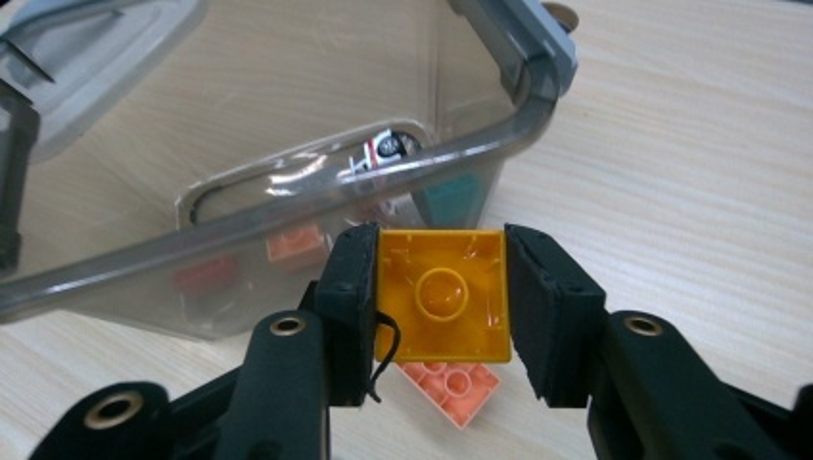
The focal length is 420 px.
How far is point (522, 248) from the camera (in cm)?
9.1
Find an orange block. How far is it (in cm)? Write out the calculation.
Position in the image: (441, 265)
Edge pixels: (443, 230), (443, 361)
Span in pixels = 361 - 230 = 131 px
True span ~ 3.1 cm
Depth = focal length * true span / span in pixels = 420 * 3.1 / 131 = 9.9 cm
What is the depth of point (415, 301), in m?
0.10
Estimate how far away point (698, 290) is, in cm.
24.2
